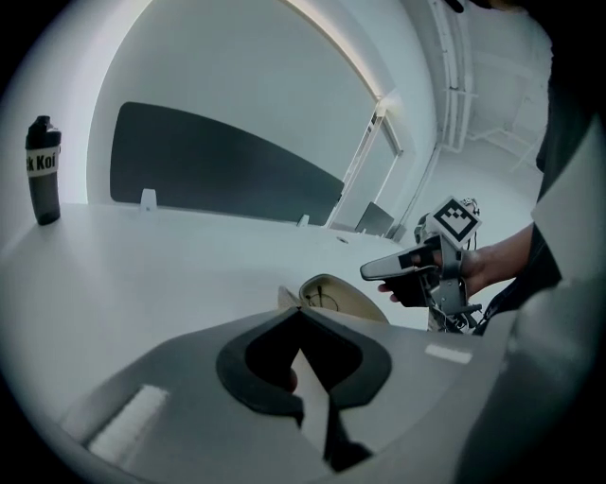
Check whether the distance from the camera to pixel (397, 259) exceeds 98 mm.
yes

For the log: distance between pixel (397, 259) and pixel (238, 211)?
42.8 cm

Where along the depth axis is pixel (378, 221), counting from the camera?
105.6 cm

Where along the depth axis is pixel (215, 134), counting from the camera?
26.3 cm

